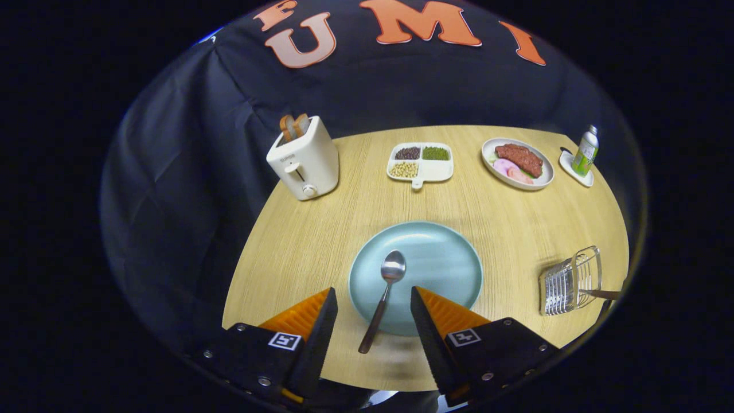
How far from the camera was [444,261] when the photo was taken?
10.70 inches

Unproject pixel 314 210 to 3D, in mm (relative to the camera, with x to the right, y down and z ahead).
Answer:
(-139, -11, 434)

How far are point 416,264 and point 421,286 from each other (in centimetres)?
4.3

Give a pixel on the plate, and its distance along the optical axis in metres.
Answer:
(441, 269), 0.265 metres

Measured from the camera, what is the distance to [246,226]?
2.677 ft

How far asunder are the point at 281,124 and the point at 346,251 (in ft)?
1.211

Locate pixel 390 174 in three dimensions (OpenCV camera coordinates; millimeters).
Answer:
(40, -104, 422)

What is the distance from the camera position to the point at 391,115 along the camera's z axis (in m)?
0.635

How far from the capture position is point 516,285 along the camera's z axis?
20.8 cm

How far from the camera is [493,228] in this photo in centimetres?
28.4

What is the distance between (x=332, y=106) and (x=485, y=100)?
0.606m

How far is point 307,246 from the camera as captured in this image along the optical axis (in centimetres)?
36.9

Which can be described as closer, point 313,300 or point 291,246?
point 313,300

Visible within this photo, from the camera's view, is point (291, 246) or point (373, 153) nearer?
point (291, 246)

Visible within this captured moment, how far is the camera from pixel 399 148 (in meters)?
0.498

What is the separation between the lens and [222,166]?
661mm

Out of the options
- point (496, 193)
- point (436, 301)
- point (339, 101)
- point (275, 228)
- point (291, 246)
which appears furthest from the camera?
point (339, 101)

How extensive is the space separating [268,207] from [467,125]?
28.25 inches
